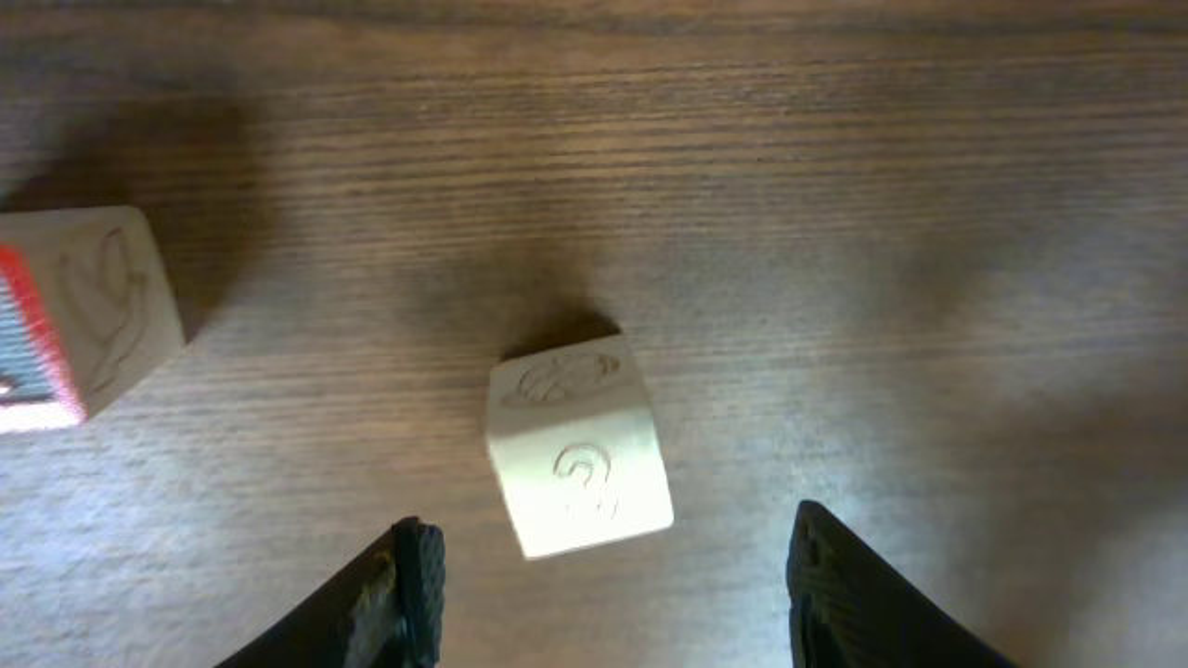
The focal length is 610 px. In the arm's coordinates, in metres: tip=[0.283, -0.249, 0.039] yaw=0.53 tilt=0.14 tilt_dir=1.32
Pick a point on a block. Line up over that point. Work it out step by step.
Block: pixel (570, 427)
Going straight down, the gripper lands at: (582, 492)
Error right in the picture ≈ -0.003 m
Error up in the picture ≈ 0.013 m
Picture right, in the arm's axes = (cos(yaw), sin(yaw)) = (cos(0.53), sin(0.53)) = (0.863, 0.506)
Picture up, in the arm's axes = (-sin(yaw), cos(yaw)) = (-0.506, 0.863)
Move = error right · picture right + error up · picture up = -0.003 · (0.863, 0.506) + 0.013 · (-0.506, 0.863) = (-0.009, 0.010) m
Goal = tip + move = (0.283, -0.249) + (-0.009, 0.010) = (0.274, -0.239) m
Length of the move = √((-0.009)² + 0.010²) = 0.013 m
Lined up already (within 0.02 m)? 0.013 < 0.02, so yes
